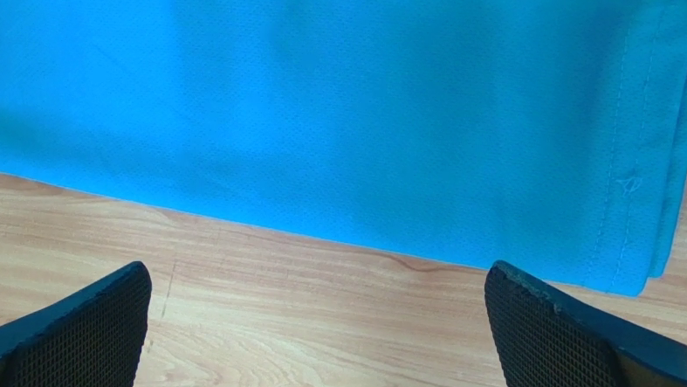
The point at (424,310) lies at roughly 24 centimetres from the camera.
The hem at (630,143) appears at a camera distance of 19 centimetres.
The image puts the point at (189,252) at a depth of 26 centimetres.
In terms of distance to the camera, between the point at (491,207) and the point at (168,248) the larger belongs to the point at (168,248).
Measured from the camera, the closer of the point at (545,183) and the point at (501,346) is the point at (501,346).
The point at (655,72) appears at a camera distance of 18 centimetres.
